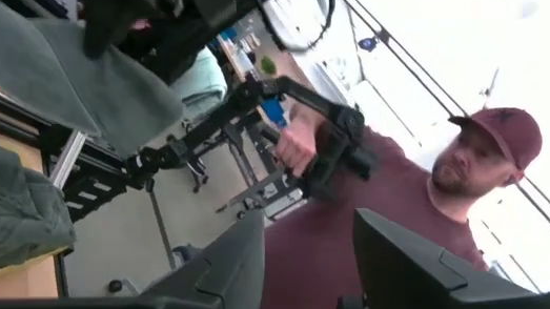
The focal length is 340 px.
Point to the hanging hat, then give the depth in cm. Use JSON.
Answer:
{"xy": [59, 63], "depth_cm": 28.9}

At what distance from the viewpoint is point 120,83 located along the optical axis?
0.33m

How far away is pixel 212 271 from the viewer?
2.61 inches

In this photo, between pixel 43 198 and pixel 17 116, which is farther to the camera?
pixel 17 116

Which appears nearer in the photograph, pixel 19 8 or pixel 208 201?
pixel 19 8

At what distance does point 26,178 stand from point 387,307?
20.19 inches

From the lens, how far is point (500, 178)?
671mm

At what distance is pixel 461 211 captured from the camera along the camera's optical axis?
2.338 feet

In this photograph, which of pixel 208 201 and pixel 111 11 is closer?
pixel 111 11

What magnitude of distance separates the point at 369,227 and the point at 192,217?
312.2 centimetres

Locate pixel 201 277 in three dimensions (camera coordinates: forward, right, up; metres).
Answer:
(0.064, -0.014, -0.023)

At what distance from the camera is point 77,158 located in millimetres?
708

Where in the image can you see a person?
(428,210)

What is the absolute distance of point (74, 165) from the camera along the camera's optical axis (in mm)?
717

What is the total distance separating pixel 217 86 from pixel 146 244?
1.25 metres

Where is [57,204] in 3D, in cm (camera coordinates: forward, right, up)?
(47.4, -30.8, -7.1)

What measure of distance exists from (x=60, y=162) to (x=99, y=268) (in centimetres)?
141.3

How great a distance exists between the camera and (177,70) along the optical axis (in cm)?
65.8

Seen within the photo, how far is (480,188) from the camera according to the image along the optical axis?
68.2 cm
